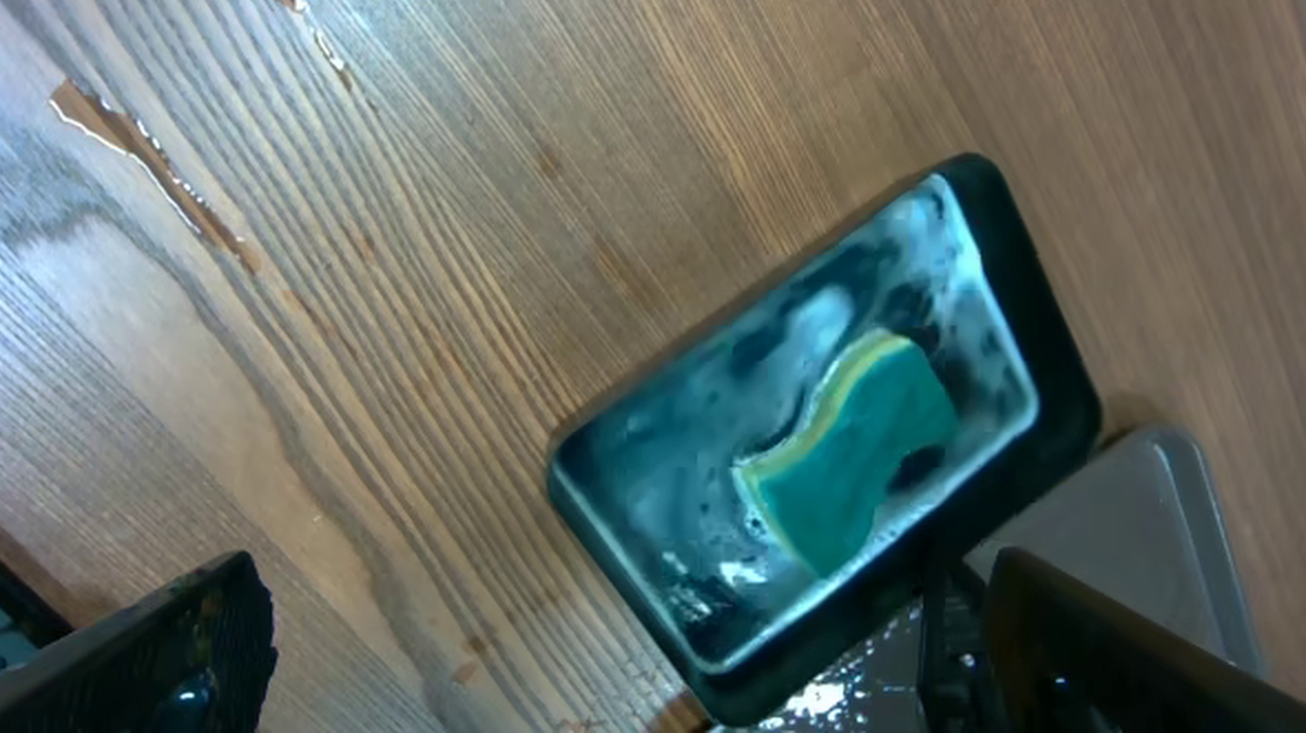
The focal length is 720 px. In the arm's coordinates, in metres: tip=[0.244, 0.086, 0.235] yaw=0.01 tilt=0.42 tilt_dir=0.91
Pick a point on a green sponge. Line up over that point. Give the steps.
Green sponge: pixel (879, 413)
Spot straight below the gripper: (480, 340)
Gap right in the picture ≈ 0.199 m
Gap up in the picture ≈ -0.040 m
Picture right, in the arm's axes = (cos(yaw), sin(yaw)) = (cos(0.01), sin(0.01)) = (1.000, 0.010)
Picture up, in the arm's axes = (-sin(yaw), cos(yaw)) = (-0.010, 1.000)
Move = gap right * picture right + gap up * picture up = 0.199 * (1.000, 0.010) + (-0.040) * (-0.010, 1.000) = (0.199, -0.038) m
Goal = tip + move = (0.244, 0.086) + (0.199, -0.038) = (0.443, 0.048) m
Length of the move = sqrt(0.199^2 + (-0.038)^2) = 0.203 m
Lined up before the move (within 0.02 m)? 0.203 >= 0.02, so no
